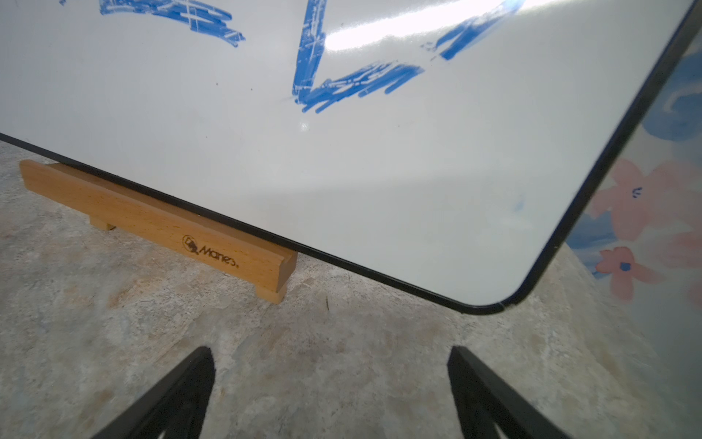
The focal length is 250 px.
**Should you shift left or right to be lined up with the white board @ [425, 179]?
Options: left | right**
right

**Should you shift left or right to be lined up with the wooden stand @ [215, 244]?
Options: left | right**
left

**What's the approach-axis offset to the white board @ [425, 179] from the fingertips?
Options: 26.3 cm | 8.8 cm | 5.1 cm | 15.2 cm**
5.1 cm

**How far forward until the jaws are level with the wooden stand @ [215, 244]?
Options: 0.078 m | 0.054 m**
0.054 m

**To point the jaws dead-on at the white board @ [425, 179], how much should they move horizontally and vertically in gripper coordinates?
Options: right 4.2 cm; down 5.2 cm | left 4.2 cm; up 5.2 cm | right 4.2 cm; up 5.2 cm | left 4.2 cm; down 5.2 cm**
right 4.2 cm; up 5.2 cm

